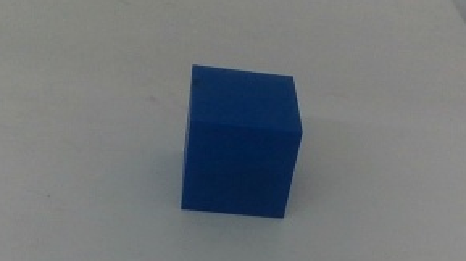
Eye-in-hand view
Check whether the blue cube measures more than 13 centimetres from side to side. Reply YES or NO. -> NO
